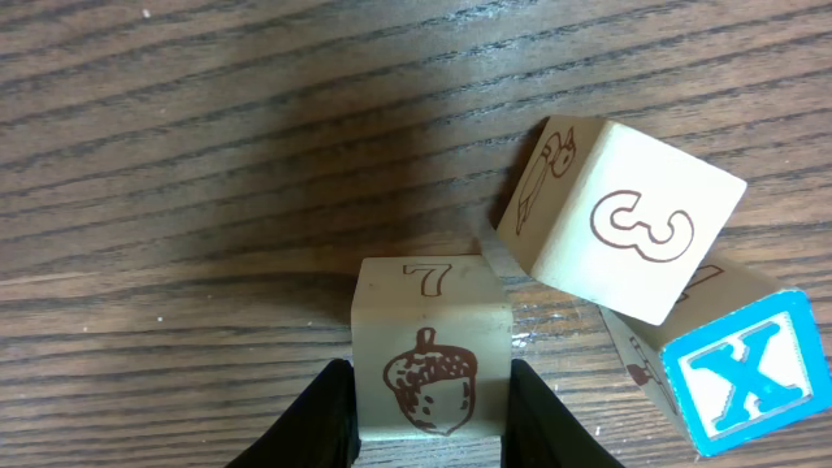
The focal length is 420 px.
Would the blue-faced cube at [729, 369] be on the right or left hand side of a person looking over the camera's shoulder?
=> Right.
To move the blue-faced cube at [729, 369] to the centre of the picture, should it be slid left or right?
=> Left.
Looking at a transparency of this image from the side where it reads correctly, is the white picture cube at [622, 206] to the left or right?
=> Right.
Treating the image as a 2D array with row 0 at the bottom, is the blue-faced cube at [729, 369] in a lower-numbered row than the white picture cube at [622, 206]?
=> Yes.
